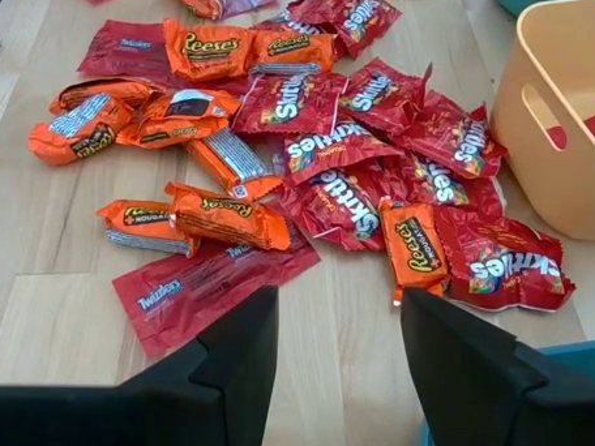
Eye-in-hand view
What's the additional depth of point column 556, row 58 compared with point column 141, row 222 (mm)? Answer: About 44 millimeters.
For this image, determine the depth of point column 106, row 11. Use mm. Answer: About 376 millimeters.
Which has the lower depth value, point column 75, row 309 or point column 161, row 85? Answer: Point column 75, row 309.
Find the distance between point column 556, row 58 and point column 106, row 11. Use mm. Answer: About 368 millimeters.
